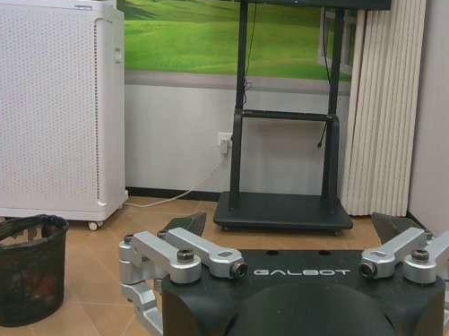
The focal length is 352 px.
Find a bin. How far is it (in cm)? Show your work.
Position in the image: (25, 266)
Endpoints: (29, 217), (29, 324)
Size in the image = 324 - 217 = 107 px
Physical size: about 32.6 cm
Depth = focal length * physical size / size in the image = 352 * 32.6 / 107 = 107.2 cm
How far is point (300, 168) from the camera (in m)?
2.120
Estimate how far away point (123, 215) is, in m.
1.856
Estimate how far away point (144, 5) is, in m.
1.957
